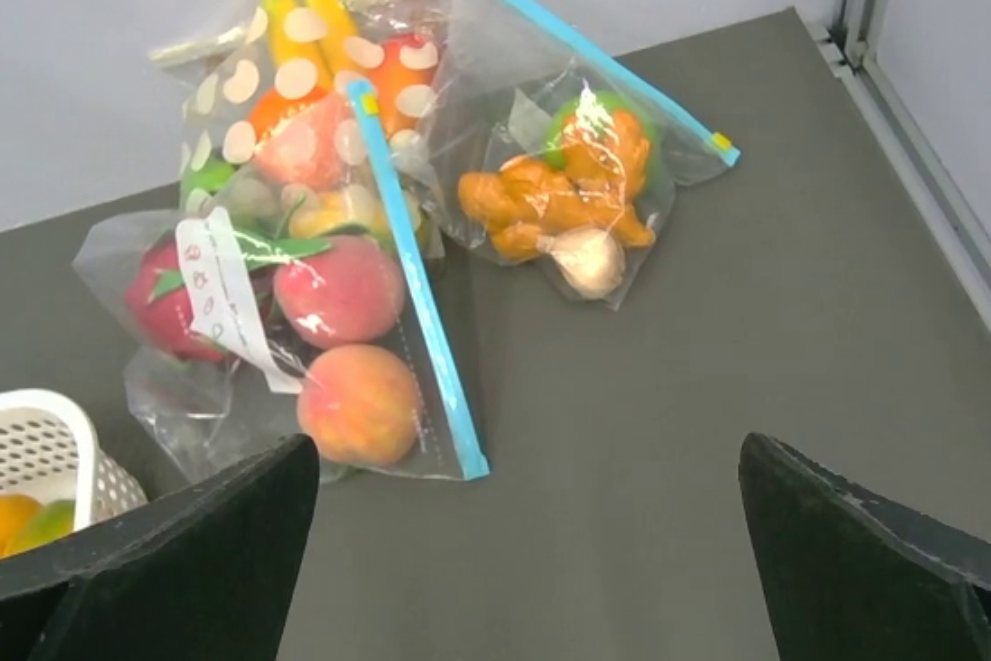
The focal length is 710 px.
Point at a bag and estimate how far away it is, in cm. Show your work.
Location: (558, 156)
Edge pixels: (436, 79), (656, 235)
Apparent size = sqrt((656 - 436)^2 + (235 - 79)^2) = 270 px
True size: about 17.0 cm
Distance from the camera = focal length * true size / apparent size = 710 * 17.0 / 270 = 44.7 cm
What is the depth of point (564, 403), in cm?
44.6
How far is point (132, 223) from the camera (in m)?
0.472
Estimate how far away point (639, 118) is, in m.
0.446
